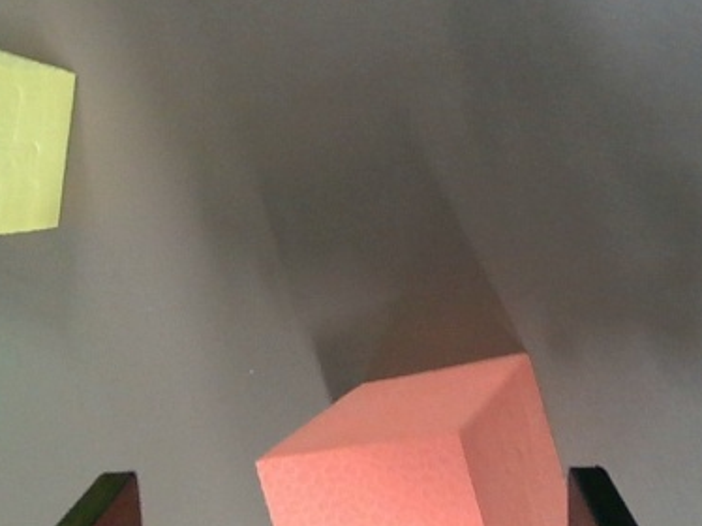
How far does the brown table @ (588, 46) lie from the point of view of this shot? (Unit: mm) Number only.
193

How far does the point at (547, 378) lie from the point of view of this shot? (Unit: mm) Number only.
215

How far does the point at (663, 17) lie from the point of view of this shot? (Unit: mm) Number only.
182

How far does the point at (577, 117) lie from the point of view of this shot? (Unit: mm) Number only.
198

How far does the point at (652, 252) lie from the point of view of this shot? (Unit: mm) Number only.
194

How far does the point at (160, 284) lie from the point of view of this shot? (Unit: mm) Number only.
282

